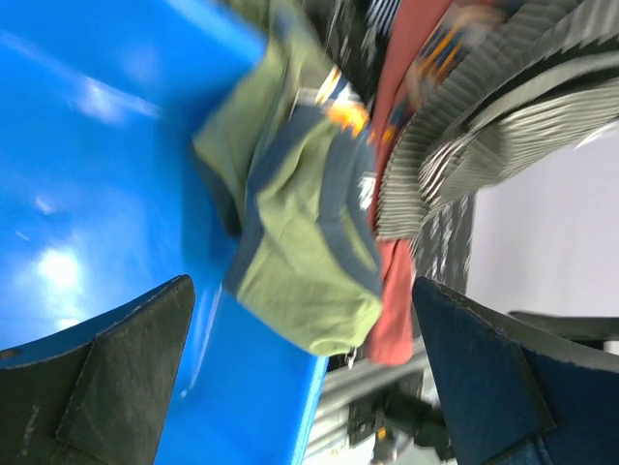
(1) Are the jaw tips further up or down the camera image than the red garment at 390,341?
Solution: up
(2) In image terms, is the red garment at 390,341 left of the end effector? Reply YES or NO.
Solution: NO
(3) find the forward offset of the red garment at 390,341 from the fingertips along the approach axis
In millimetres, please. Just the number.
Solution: 137
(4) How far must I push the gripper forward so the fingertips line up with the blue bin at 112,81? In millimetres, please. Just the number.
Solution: 183
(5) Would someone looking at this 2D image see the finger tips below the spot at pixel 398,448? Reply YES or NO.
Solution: NO
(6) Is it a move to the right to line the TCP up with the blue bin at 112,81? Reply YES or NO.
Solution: NO
